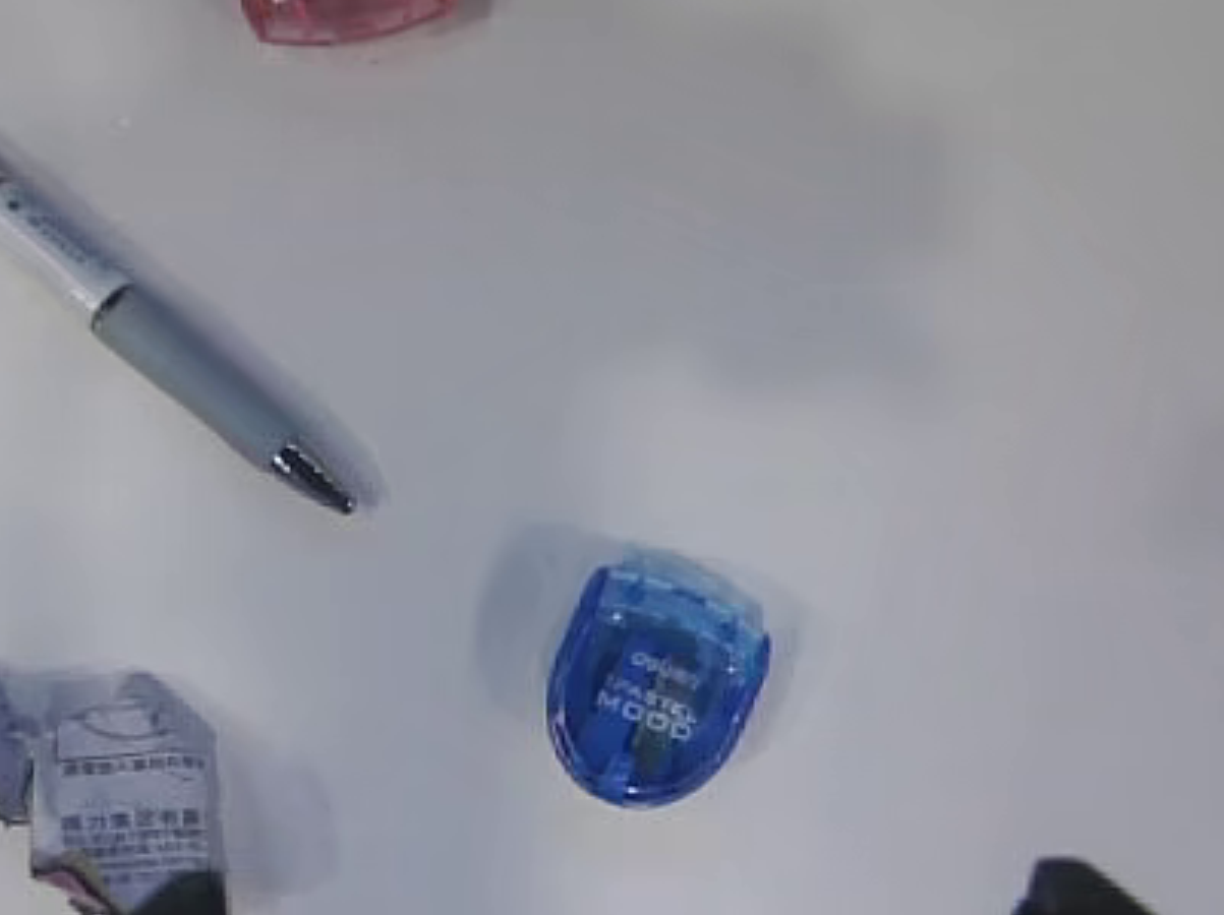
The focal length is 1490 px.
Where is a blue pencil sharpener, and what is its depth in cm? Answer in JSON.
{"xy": [660, 687], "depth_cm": 26.7}
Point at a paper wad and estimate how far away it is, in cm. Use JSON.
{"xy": [108, 791], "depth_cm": 26.4}
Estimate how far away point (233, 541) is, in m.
0.28
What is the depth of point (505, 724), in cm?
28.5
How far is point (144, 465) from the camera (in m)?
0.28
